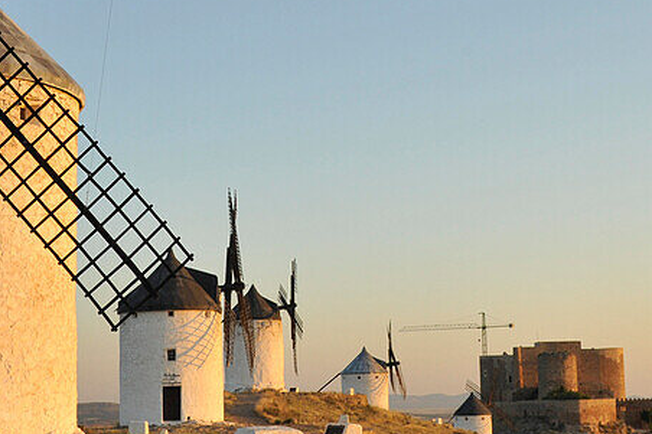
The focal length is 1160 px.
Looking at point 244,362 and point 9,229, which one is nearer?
point 9,229

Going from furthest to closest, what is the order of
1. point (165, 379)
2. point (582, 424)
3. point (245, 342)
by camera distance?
point (582, 424) > point (245, 342) > point (165, 379)

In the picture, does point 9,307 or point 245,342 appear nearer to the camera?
point 9,307

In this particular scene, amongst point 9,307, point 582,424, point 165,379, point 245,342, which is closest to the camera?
point 9,307

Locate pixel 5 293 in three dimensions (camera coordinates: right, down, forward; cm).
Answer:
(-481, 115, 1748)

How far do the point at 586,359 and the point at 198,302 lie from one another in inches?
1662

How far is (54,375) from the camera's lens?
59.6 feet

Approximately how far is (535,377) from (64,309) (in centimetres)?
6207

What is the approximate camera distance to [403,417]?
55521 millimetres

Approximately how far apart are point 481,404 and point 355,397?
281 inches

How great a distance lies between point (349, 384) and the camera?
65951 millimetres

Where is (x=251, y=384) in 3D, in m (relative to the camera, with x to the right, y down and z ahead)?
(-3.32, 7.51, 52.03)

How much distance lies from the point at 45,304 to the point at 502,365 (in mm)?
63792

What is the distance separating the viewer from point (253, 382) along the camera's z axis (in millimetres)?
52033

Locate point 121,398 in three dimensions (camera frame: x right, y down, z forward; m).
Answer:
(-6.86, 6.12, 39.13)

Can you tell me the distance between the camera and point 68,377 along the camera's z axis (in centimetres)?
1859

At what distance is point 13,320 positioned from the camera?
57.5 feet

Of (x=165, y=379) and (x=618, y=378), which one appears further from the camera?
(x=618, y=378)

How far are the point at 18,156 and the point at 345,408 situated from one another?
36119 mm

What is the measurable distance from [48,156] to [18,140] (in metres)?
0.55

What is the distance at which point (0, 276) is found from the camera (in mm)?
17499

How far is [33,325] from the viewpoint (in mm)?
17825

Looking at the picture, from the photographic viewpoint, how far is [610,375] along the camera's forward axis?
2936 inches
